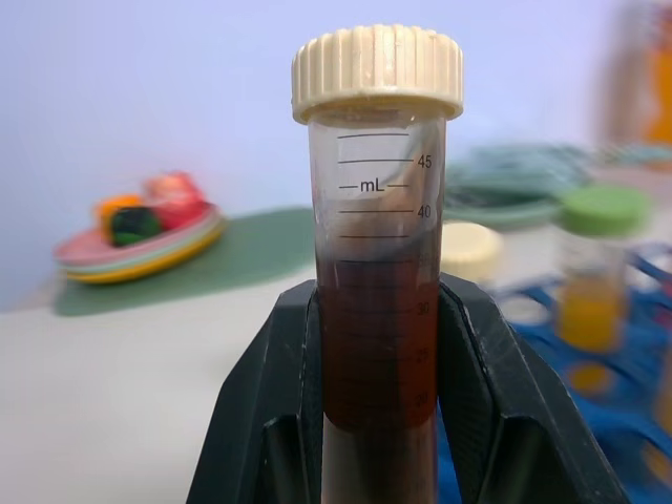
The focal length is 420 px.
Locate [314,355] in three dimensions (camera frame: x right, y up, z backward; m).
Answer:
(-0.004, -0.018, -0.074)

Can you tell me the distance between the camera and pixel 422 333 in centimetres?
7.9

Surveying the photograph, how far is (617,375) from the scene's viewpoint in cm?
19.6

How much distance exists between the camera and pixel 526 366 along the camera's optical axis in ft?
0.206

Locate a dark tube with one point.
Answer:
(378, 263)

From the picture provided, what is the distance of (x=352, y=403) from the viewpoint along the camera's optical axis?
81 millimetres

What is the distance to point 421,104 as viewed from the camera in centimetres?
7.0

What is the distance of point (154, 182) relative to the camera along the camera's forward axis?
22.29 inches

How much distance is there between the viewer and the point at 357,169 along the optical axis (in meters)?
0.073

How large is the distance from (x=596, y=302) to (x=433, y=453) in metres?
0.141

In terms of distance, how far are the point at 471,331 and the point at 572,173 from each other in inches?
18.42

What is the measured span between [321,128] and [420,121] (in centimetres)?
1.7

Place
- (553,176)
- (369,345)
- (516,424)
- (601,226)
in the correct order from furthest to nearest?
(553,176)
(601,226)
(369,345)
(516,424)

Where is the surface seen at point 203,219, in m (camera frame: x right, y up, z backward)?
(-0.171, 0.042, -0.538)

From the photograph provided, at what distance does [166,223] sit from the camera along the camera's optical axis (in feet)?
1.798

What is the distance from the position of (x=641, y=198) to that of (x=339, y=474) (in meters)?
0.169

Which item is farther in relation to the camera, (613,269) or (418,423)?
(613,269)

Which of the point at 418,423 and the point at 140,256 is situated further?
the point at 140,256
